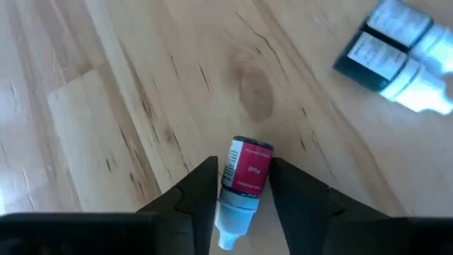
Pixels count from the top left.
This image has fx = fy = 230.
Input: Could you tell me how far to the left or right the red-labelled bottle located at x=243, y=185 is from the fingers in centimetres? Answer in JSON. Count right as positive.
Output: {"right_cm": -0.4}
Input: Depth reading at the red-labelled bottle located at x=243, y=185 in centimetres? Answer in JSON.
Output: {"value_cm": 8.9}
